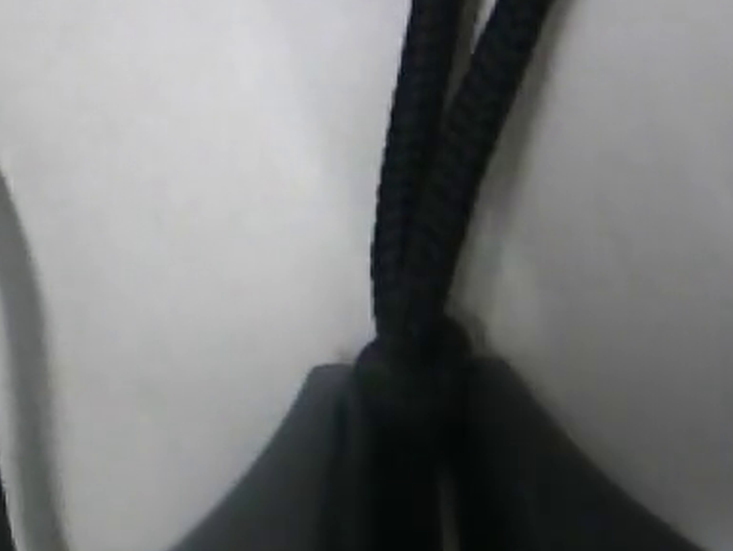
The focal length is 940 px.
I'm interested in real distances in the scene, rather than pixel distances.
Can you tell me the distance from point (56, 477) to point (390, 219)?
6.2cm

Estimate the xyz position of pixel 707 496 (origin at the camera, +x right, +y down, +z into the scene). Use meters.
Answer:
(0.043, 0.028, 0.119)

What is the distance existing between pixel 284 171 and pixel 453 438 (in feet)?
0.13

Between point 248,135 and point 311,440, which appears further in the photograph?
point 248,135

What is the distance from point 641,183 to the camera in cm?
11.2

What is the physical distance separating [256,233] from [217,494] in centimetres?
3.7

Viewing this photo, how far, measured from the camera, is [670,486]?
0.12m

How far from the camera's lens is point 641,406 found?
0.387ft

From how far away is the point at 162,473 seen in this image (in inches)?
5.26

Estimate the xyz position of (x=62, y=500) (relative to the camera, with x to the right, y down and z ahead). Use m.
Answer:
(-0.043, 0.032, 0.138)

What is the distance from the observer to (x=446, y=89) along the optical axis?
0.370 ft

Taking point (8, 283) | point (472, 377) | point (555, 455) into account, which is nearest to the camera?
point (555, 455)

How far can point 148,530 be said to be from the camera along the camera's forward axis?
0.14 metres

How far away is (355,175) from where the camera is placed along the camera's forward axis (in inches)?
4.70

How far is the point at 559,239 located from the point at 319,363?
0.04 m

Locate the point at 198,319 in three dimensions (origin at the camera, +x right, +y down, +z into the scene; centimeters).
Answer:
(-2.2, 0.6, 12.8)

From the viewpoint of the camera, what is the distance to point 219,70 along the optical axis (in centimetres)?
12.1

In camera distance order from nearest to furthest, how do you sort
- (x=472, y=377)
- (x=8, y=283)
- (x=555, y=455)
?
(x=555, y=455) → (x=472, y=377) → (x=8, y=283)

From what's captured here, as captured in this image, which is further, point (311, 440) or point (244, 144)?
point (244, 144)

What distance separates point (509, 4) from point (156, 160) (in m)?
0.05

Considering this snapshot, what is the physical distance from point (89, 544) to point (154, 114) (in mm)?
62

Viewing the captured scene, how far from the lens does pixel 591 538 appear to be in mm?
75
